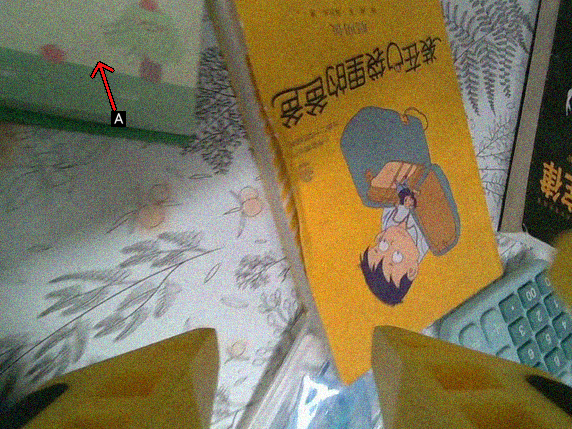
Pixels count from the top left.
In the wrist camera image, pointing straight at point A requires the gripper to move up.
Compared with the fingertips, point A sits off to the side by 3 in left.
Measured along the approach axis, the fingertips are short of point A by 3 in.
